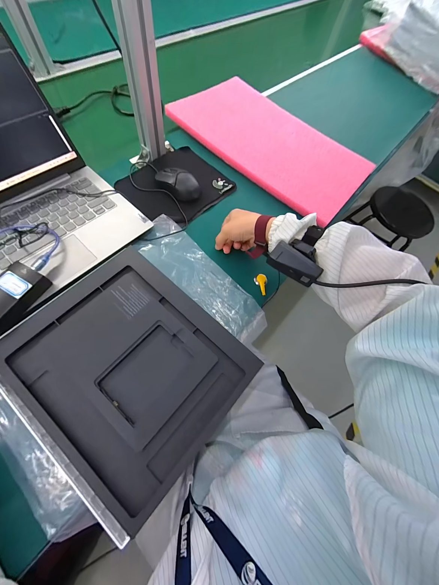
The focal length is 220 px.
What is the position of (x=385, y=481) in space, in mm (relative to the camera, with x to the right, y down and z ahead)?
(120, 136, 156)

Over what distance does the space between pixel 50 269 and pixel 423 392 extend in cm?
49.0

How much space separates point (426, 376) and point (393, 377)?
0.03m

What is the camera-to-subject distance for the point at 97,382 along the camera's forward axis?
0.29m

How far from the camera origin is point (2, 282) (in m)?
0.31

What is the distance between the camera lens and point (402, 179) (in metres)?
1.04

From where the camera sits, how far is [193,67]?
0.74m

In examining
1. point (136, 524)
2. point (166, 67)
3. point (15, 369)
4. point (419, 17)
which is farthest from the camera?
point (419, 17)

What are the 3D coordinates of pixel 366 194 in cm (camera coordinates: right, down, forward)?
(80.9, -53.8, 119.5)

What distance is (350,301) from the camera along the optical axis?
0.28m

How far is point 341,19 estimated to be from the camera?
4.967 feet

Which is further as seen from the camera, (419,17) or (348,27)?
(348,27)

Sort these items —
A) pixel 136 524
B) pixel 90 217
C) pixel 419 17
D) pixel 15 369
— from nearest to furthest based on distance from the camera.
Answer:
1. pixel 136 524
2. pixel 15 369
3. pixel 90 217
4. pixel 419 17

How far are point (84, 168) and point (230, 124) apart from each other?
37.5 centimetres

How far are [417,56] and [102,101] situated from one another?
1261 mm

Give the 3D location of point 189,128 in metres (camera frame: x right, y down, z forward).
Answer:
(-0.075, -0.407, 0.540)

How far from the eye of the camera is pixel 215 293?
39.4 cm

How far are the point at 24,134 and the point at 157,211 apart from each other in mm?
256

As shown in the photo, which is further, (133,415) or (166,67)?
(166,67)

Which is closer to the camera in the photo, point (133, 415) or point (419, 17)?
point (133, 415)

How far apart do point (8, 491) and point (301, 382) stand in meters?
1.15

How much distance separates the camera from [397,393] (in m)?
0.19

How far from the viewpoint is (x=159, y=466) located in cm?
26.9
